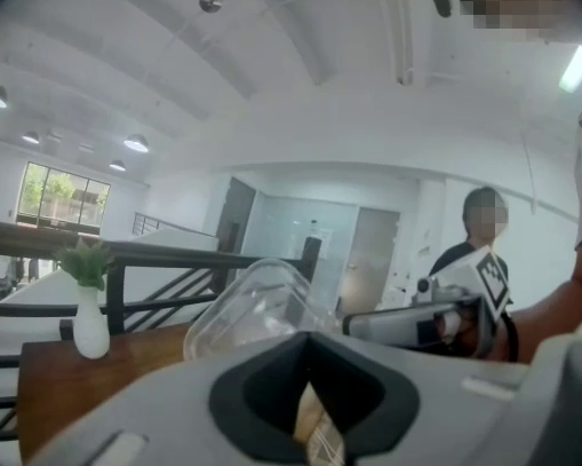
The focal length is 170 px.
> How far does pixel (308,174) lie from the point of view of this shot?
4.2 metres
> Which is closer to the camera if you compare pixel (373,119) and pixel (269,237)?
pixel (373,119)
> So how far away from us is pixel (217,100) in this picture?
3.2 metres
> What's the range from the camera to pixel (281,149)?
2.4 metres
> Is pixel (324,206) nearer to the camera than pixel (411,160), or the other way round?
pixel (411,160)
